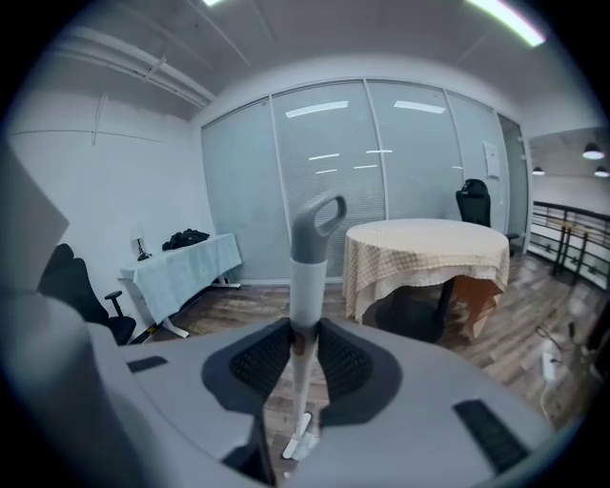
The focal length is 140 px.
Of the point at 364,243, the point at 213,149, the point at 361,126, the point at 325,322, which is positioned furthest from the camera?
the point at 213,149

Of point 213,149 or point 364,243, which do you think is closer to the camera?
point 364,243

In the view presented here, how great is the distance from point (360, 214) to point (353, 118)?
104.7 centimetres

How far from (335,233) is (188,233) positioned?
5.591 ft

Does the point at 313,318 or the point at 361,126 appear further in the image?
the point at 361,126

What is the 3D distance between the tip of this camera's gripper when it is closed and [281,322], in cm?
1.4

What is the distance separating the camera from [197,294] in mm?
1658

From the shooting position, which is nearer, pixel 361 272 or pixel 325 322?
pixel 325 322

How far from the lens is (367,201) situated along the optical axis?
1399 mm

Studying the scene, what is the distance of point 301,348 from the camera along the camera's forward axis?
3.99 inches

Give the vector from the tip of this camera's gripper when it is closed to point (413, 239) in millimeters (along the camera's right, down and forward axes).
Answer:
(492, -89, 457)

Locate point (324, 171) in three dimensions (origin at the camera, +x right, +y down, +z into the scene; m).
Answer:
(0.190, -0.796, 1.381)

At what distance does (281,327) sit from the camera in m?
0.094

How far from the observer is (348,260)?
82.7 cm

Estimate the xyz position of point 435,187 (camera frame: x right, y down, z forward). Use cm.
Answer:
(142.5, -66.8, 120.1)

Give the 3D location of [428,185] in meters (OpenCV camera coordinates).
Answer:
(1.333, -0.680, 1.214)

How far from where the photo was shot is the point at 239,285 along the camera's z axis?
1803 mm

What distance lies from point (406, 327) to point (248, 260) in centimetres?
185.1

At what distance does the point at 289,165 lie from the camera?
141.6cm

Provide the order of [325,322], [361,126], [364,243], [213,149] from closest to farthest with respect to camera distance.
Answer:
[325,322]
[364,243]
[361,126]
[213,149]

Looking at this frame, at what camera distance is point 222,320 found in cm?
122.2

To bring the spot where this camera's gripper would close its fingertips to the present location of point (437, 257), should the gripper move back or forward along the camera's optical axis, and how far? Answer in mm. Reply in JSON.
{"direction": "forward", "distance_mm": 278}

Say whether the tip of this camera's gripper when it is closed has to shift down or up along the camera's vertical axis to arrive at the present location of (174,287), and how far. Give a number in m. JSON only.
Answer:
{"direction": "down", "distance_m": 0.274}

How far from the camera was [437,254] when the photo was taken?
38.6cm

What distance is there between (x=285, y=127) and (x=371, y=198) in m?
1.219

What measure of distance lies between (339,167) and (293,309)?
1.561 metres

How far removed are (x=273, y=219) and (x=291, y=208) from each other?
25.6cm
